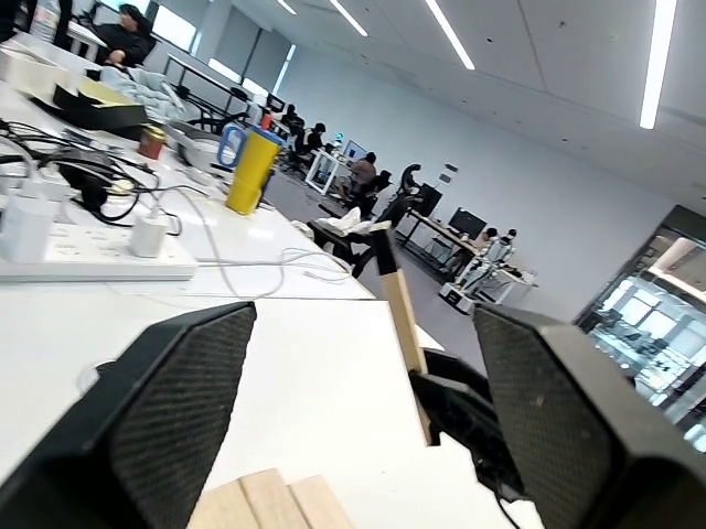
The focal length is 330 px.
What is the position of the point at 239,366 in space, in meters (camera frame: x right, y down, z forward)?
(-0.032, 0.020, 0.089)

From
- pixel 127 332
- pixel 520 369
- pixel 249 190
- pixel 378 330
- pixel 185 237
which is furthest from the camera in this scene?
pixel 249 190

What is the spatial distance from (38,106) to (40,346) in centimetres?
83.6

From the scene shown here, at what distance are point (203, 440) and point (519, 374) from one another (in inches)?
2.74

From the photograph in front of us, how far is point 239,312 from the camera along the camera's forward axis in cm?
8.7

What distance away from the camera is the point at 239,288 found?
1.777ft

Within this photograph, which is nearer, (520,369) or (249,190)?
(520,369)

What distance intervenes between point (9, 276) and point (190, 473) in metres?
0.405

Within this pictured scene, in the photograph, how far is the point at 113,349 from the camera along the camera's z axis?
0.323 metres

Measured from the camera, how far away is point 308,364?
46.3 cm

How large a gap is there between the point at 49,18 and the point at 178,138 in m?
0.862

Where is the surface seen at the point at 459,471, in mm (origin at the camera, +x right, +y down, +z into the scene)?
(128, 235, 433)

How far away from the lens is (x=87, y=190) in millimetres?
520

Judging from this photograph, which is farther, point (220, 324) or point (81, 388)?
point (81, 388)

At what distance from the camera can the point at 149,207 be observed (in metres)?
0.619

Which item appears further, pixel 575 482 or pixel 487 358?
pixel 487 358

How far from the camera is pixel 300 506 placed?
26.2 centimetres

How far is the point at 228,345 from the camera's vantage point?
0.267 feet

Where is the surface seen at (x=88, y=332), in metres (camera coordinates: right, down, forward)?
(-0.264, 0.042, 0.327)

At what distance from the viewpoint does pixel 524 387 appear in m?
0.072

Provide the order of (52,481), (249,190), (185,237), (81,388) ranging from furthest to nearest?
(249,190)
(185,237)
(81,388)
(52,481)

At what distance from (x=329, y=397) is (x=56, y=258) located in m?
0.336

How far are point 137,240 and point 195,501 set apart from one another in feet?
1.470
